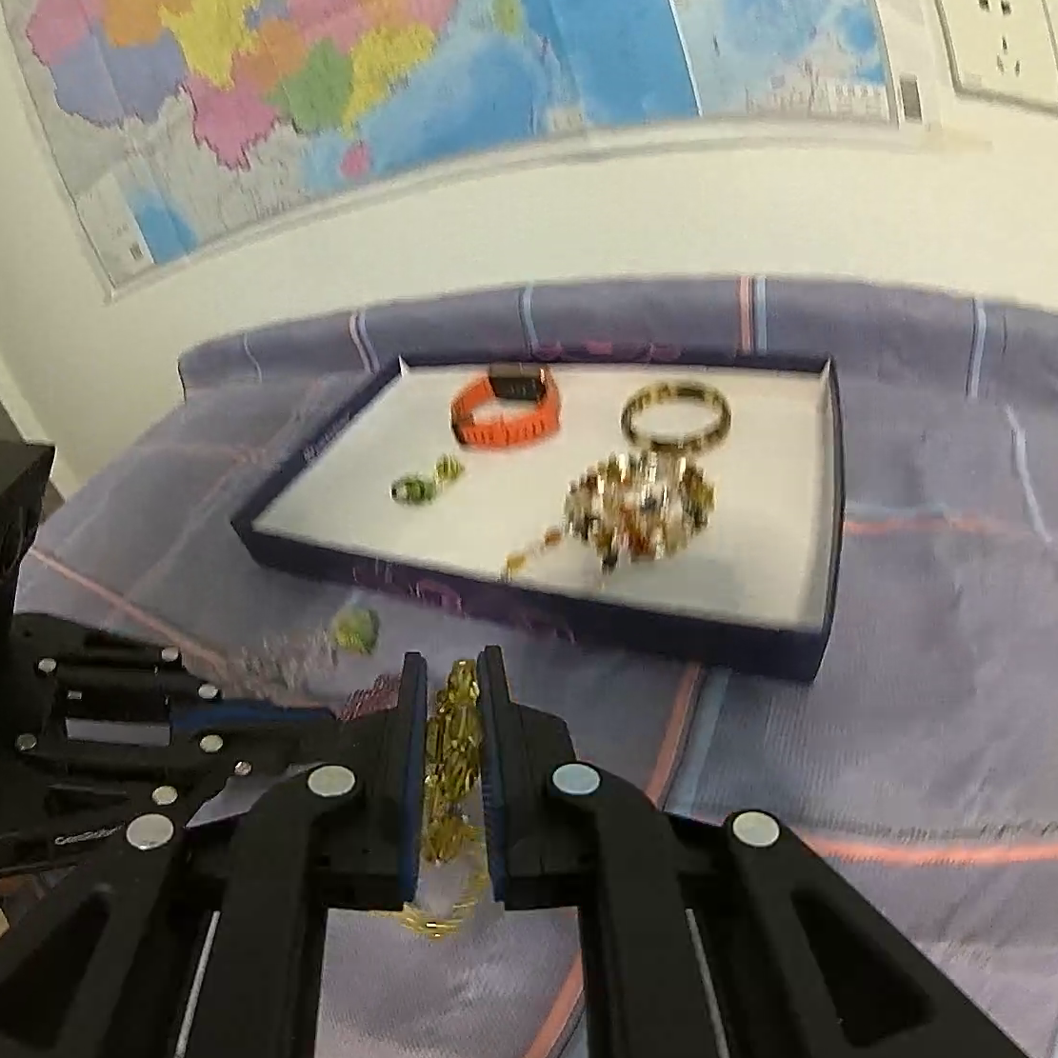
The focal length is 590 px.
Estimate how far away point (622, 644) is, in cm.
20.9
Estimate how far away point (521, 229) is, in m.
0.401
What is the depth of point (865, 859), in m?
0.120
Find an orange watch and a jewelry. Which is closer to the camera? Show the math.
Orange watch: pixel (520, 384), depth ≈ 35.8 cm
Jewelry: pixel (409, 491), depth ≈ 32.4 cm
Depths: 32.4 < 35.8
Answer: jewelry
